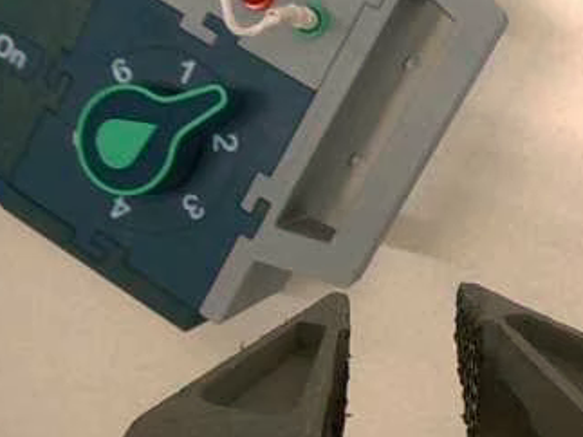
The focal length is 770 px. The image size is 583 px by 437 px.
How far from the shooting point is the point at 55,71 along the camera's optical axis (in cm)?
31.7

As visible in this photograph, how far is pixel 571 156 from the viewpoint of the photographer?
0.33 metres

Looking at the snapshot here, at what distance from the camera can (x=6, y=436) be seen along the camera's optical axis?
44.7 cm

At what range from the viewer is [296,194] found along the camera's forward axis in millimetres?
294

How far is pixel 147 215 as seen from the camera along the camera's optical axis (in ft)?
1.01

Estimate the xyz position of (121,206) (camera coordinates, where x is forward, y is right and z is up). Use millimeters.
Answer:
(312, -66, 5)

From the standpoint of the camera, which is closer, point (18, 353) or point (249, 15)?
point (249, 15)

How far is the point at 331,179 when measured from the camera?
0.31 m

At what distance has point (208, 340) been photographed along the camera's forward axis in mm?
400

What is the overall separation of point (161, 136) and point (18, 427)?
9.44 inches

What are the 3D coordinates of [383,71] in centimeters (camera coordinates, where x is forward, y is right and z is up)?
(29.4, 3.6, 5.7)

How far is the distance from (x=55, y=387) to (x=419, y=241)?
217mm

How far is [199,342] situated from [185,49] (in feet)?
0.54

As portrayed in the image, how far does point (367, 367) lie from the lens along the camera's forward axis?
0.37 m

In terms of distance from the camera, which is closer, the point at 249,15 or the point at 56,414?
the point at 249,15

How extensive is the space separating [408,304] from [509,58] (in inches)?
4.88

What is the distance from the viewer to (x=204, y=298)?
0.30 meters

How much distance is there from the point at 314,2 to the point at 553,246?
0.512 feet

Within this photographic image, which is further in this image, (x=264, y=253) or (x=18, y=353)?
(x=18, y=353)

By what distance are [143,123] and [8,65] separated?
8.1cm

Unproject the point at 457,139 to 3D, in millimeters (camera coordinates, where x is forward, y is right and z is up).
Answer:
(350, 77, 37)
